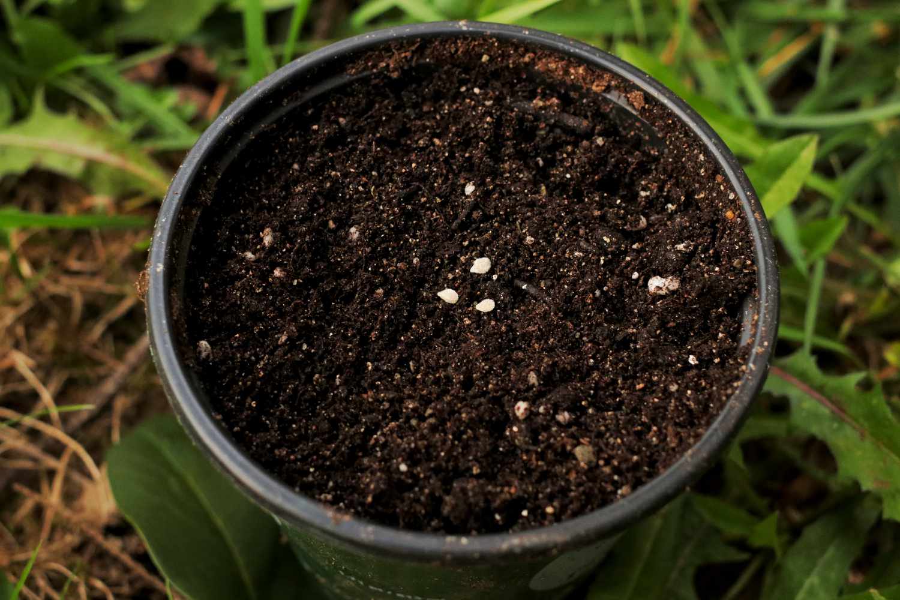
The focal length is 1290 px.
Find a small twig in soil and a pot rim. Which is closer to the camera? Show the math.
Small twig in soil: at (557, 118), depth ~ 28.6 cm
Pot rim: at (444, 542), depth ~ 23.8 cm
Compare the depths: 23.8 < 28.6
Closer: pot rim
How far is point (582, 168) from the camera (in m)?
0.28
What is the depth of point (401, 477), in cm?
25.3
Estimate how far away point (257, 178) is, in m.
0.28
